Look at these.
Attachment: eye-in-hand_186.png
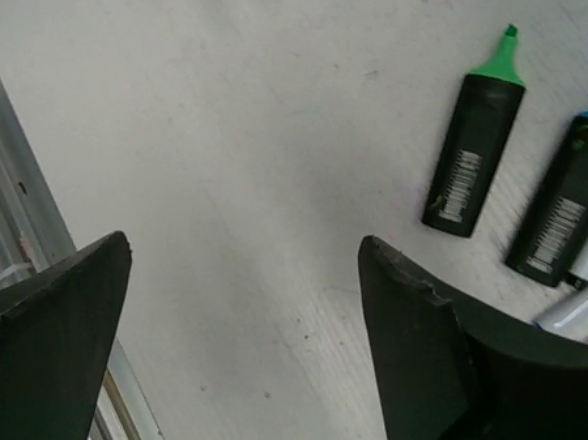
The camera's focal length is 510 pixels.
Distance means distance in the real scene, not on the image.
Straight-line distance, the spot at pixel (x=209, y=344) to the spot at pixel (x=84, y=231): 105 millimetres.
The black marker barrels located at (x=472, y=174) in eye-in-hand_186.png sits 236 millimetres from the camera.
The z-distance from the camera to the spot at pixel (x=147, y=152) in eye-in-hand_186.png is 297 millimetres.
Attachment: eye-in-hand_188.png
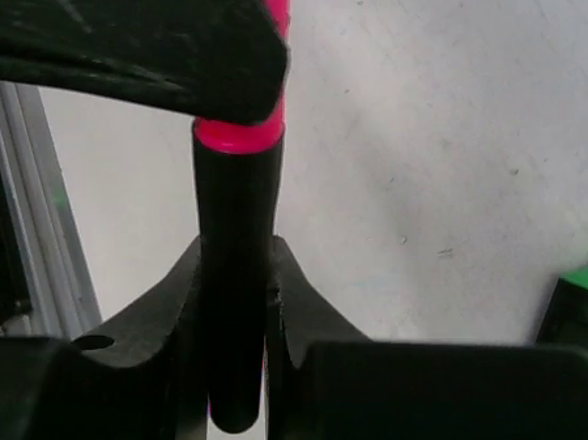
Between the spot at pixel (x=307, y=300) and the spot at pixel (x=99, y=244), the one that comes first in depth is the spot at pixel (x=307, y=300).
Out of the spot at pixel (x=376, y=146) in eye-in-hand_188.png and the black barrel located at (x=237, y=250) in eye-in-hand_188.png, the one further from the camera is the spot at pixel (x=376, y=146) in eye-in-hand_188.png.
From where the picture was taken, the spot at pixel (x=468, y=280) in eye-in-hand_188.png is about 227 millimetres away.
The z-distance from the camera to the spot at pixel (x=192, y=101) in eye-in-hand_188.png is 70 millimetres.
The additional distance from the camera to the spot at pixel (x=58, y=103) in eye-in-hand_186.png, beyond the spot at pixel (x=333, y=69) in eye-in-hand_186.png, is 48 millimetres.
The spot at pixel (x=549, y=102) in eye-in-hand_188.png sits 219 millimetres from the camera.
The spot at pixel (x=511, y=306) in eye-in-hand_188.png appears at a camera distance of 219 millimetres.
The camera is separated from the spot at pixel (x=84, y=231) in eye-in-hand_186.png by 307 millimetres.
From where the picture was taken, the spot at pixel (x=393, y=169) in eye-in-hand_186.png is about 258 millimetres away.
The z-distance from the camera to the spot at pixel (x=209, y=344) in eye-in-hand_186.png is 285 millimetres.
